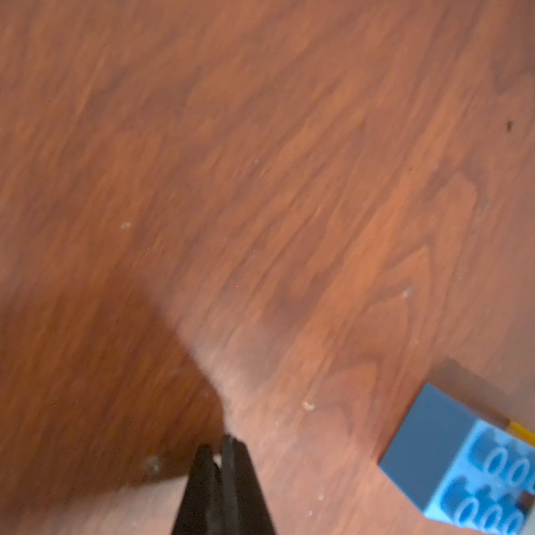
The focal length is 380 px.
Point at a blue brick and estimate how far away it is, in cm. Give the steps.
Location: (464, 470)
Opposite edges: (434, 520), (492, 424)
Size in the image = sqrt((492 - 434)**2 + (520 - 424)**2) = 112 px
True size ~ 3.1 cm
Depth = focal length * true size / size in the image = 380 * 3.1 / 112 = 10.5 cm
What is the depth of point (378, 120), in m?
0.091
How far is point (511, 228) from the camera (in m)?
0.122
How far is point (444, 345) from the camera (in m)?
0.123
